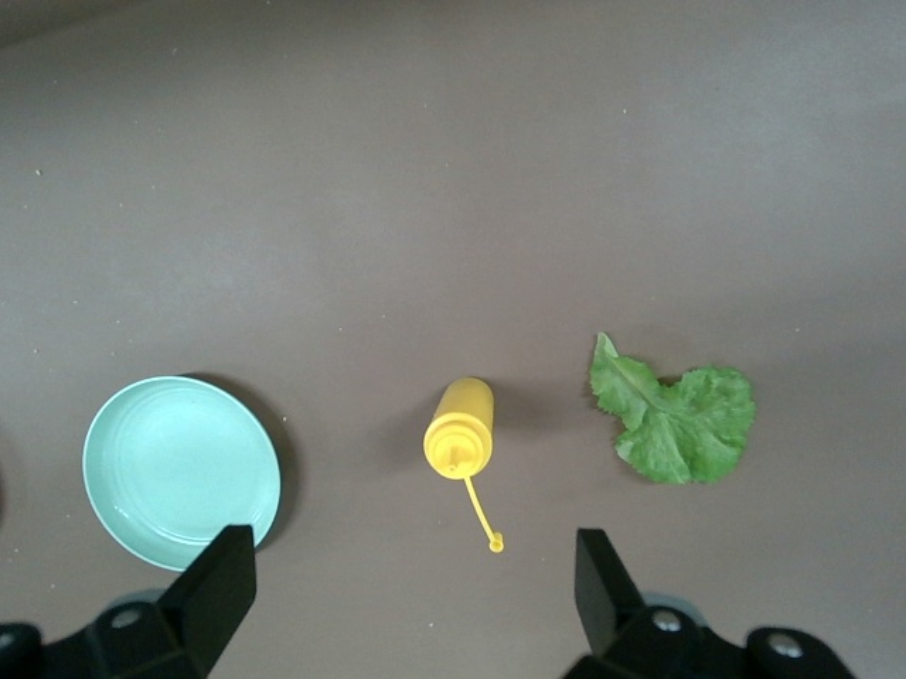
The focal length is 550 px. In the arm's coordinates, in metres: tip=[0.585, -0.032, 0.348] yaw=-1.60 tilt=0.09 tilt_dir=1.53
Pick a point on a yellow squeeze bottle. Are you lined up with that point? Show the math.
Yellow squeeze bottle: at (457, 437)
Spot straight below the gripper: (476, 362)
Offset right in the image ≈ -0.005 m
Offset up in the image ≈ -0.027 m
Image right, in the arm's axes = (cos(yaw), sin(yaw)) = (cos(-1.60), sin(-1.60)) = (-0.029, -1.000)
Image up, in the arm's axes = (-sin(yaw), cos(yaw)) = (1.000, -0.029)
Move = offset right × image right + offset up × image up = -0.005 × (-0.029, -1.000) + (-0.027) × (1.000, -0.029) = (-0.027, 0.006) m
Goal = tip + move = (0.585, -0.032) + (-0.027, 0.006) = (0.558, -0.026) m
Distance to move = √((-0.027)² + 0.006²) = 0.028 m
Lined up (within 0.02 m)? 0.028 ≥ 0.02, so no
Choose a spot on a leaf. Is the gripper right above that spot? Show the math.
Leaf: at (687, 427)
Spot straight below the gripper: (476, 362)
Offset right in the image ≈ 0.191 m
Offset up in the image ≈ -0.059 m
Image right, in the arm's axes = (cos(yaw), sin(yaw)) = (cos(-1.60), sin(-1.60)) = (-0.029, -1.000)
Image up, in the arm's axes = (-sin(yaw), cos(yaw)) = (1.000, -0.029)
Move = offset right × image right + offset up × image up = 0.191 × (-0.029, -1.000) + (-0.059) × (1.000, -0.029) = (-0.065, -0.189) m
Goal = tip + move = (0.585, -0.032) + (-0.065, -0.189) = (0.520, -0.221) m
Distance to move = √((-0.065)² + (-0.189)²) = 0.200 m
Lined up (within 0.02 m)? 0.200 ≥ 0.02, so no
